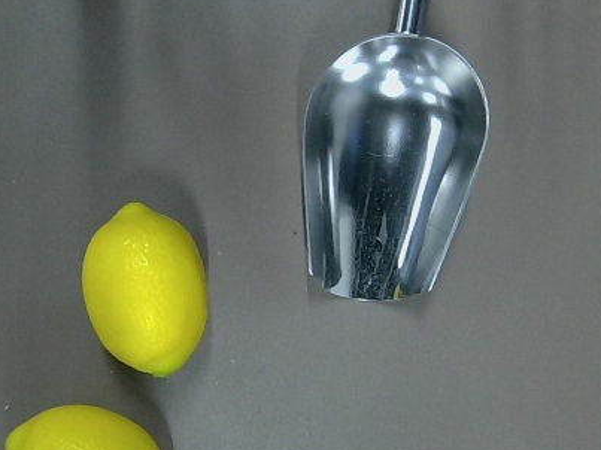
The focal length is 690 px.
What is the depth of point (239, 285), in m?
0.404
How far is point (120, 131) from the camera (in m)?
0.400
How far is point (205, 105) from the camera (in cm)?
40.0
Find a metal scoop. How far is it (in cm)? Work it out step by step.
Location: (397, 113)
Edges: (312, 93), (483, 93)
Size in the image = 483 − 312 = 171 px
Physical size ≈ 8.9 cm
Depth = focal length × physical size / size in the image = 690 × 8.9 / 171 = 35.9 cm
